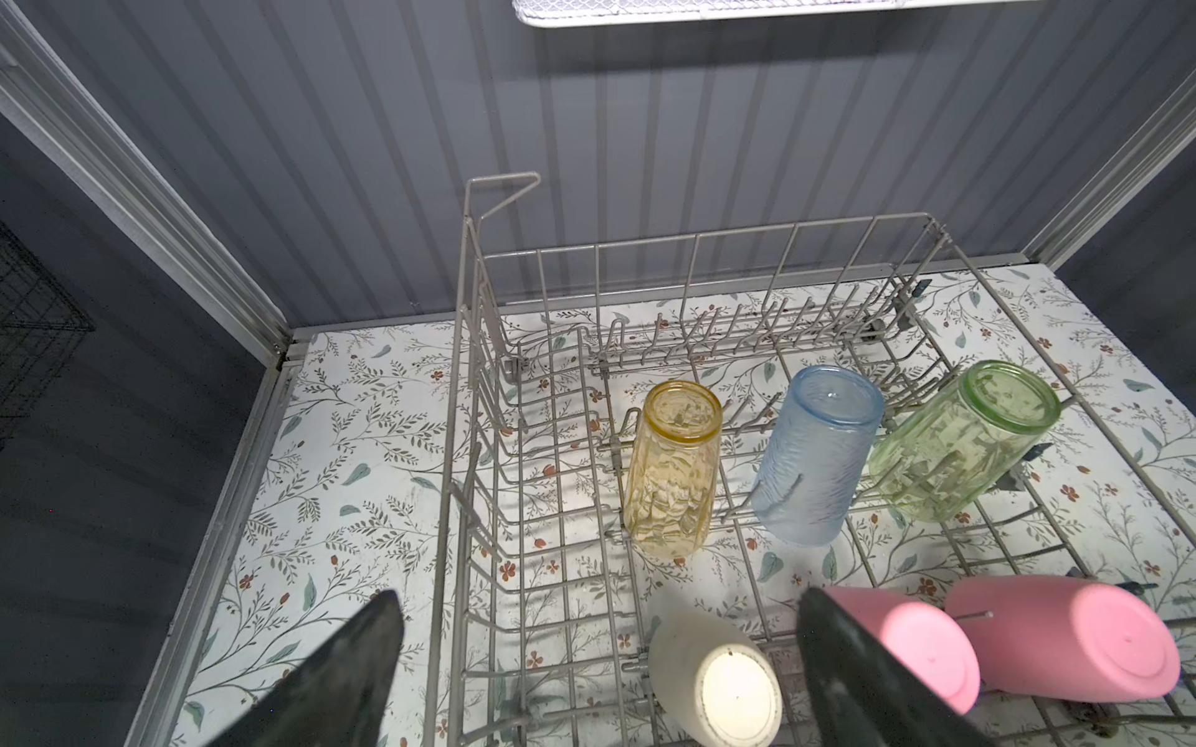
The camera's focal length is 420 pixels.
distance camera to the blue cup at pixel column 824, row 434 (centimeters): 31.2
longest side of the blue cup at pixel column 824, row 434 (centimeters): 15.6
